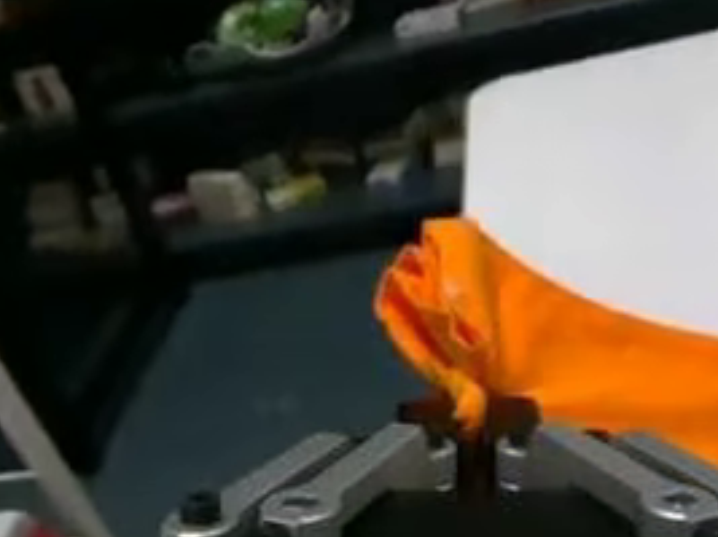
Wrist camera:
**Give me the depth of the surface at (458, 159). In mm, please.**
It's about 1965mm away.

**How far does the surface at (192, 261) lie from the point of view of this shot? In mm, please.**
I'd say 2263mm.

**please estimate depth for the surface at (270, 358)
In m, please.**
It's roughly 1.831m from the lens.

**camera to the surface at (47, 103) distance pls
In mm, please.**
2070mm, roughly.

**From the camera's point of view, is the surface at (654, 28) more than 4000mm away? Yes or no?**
No.

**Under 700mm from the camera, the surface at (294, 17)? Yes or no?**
No.

